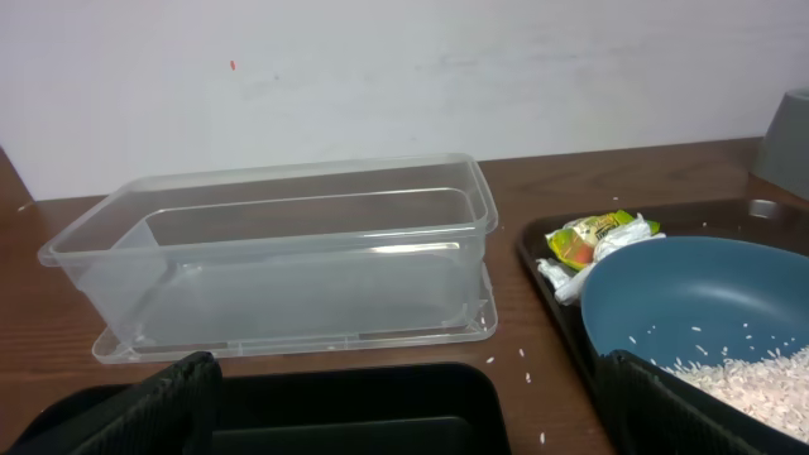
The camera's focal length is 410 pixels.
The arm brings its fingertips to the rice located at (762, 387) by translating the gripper 8.8in to the right, 5.1in down and 4.5in forward.
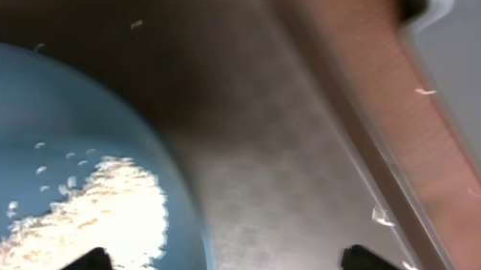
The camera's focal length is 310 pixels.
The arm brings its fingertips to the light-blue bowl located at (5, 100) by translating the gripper 4.7in to the left, 1.0in up and 3.6in forward.
